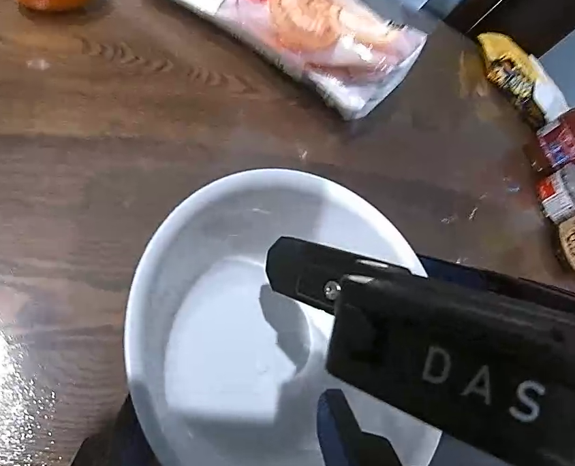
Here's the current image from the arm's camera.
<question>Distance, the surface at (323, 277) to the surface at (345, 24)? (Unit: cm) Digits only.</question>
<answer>18.7</answer>
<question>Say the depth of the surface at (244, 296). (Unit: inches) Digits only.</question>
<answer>5.9</answer>
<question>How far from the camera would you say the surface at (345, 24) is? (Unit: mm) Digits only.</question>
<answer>234</answer>
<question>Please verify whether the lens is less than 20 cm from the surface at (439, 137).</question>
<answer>no</answer>
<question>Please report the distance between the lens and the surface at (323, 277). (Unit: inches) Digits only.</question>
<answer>4.6</answer>
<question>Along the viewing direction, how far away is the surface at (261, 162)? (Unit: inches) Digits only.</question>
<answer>8.7</answer>
